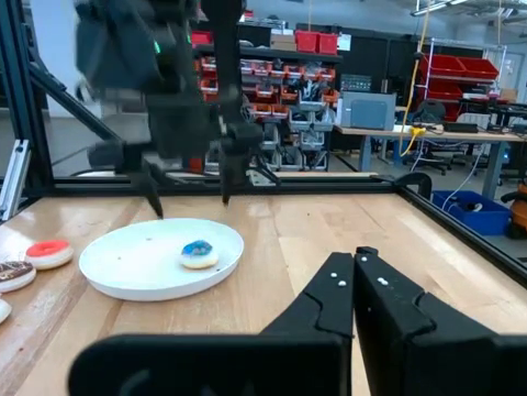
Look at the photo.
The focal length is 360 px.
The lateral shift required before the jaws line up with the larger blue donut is sixteen centimetres left.
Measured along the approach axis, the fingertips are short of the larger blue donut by thirty-one centimetres.
